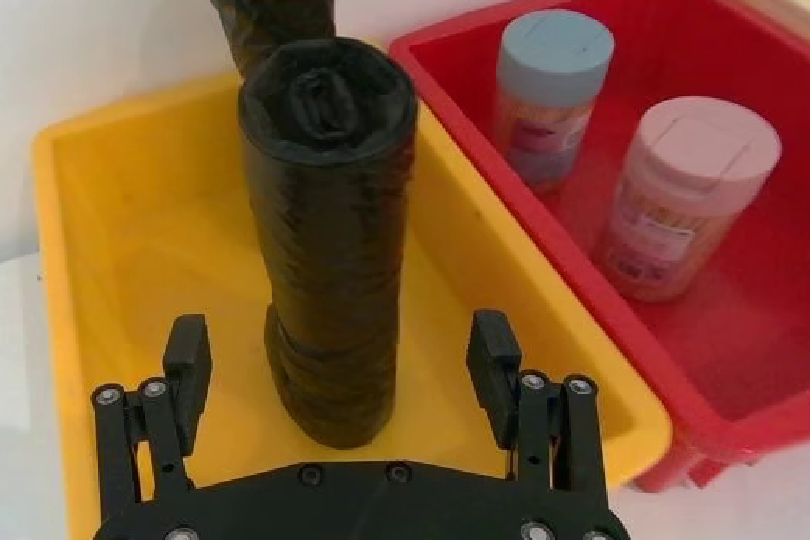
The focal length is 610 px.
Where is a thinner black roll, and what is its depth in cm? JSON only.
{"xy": [327, 109], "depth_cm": 14.3}
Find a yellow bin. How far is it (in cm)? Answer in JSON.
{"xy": [143, 213], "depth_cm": 34.6}
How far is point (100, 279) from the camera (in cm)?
29.7
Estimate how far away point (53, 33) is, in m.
0.274
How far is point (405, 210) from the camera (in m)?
0.158
